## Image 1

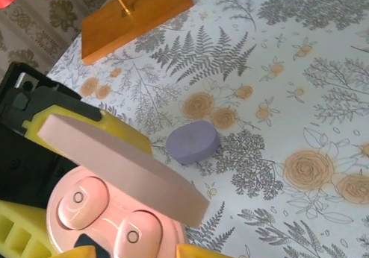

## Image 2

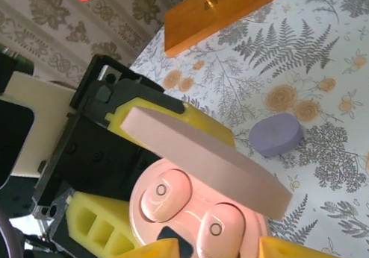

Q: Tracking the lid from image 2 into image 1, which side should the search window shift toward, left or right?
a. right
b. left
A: b.
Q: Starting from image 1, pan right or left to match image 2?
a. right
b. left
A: b.
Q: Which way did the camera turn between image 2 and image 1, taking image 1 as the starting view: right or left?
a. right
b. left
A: b.
